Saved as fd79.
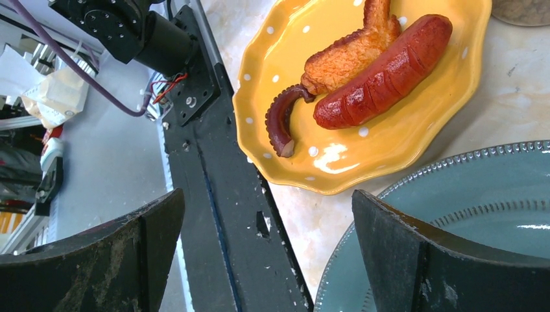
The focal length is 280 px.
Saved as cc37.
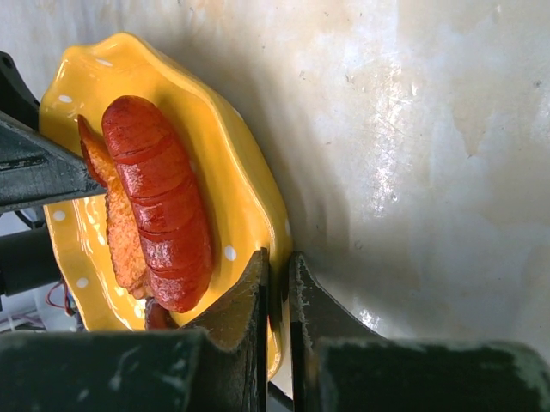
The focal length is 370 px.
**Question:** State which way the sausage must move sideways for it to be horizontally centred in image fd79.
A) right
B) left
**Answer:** B

